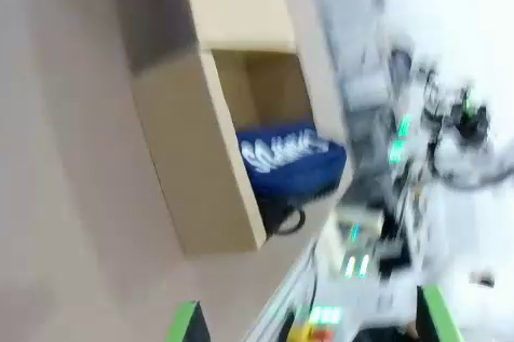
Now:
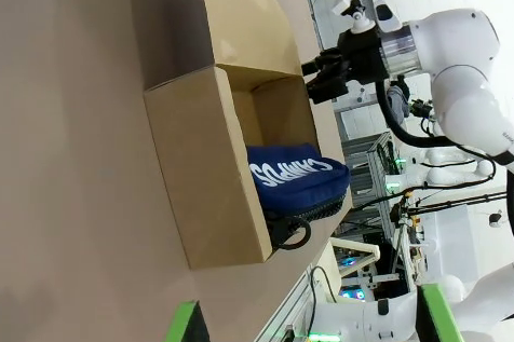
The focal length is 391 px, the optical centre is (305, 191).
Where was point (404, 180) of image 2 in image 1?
[406, 153]
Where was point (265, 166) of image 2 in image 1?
[258, 151]
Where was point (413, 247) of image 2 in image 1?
[415, 219]
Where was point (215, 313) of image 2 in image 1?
[211, 301]
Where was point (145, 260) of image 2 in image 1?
[136, 253]
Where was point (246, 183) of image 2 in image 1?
[238, 172]
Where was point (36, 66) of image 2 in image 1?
[14, 62]
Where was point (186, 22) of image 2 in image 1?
[174, 2]
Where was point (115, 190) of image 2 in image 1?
[102, 183]
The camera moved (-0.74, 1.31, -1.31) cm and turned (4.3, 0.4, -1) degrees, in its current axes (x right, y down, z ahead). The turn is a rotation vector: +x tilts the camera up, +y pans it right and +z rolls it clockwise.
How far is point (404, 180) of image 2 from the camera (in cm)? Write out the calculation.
In image 1: (406, 153)
Lens distortion: small
Corrected for the turn = (406, 153) rotated by (-4.3, -0.4, 1) degrees = (403, 184)
Parallax in y = 184 - 180 = 4 px, too small to triangulate
Depth by eye: about 263.2 cm
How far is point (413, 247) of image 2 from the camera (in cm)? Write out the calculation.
In image 1: (415, 219)
Lens distortion: small
Corrected for the turn = (415, 219) rotated by (-4.3, -0.4, 1) degrees = (412, 251)
Parallax in y = 251 - 247 = 4 px, too small to triangulate
Depth by eye: about 250.7 cm
